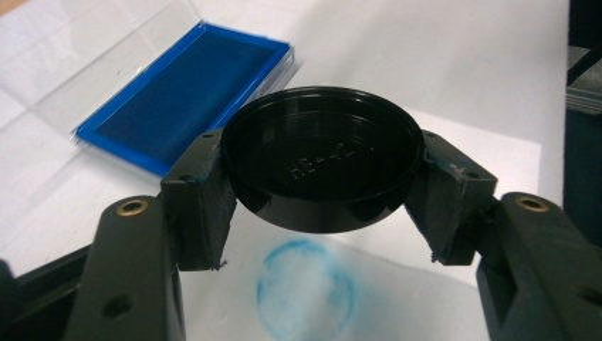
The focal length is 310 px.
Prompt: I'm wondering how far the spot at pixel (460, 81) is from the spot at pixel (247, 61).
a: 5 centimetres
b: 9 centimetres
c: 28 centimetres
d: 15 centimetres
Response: d

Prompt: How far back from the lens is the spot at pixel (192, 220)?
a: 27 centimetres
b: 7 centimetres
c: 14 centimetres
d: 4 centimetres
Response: b

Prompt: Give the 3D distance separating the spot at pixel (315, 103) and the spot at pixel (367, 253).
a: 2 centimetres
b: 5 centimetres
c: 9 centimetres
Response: c

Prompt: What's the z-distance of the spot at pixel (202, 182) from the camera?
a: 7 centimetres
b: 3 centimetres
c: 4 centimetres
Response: a

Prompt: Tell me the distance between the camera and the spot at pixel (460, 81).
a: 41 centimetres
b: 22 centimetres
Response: b

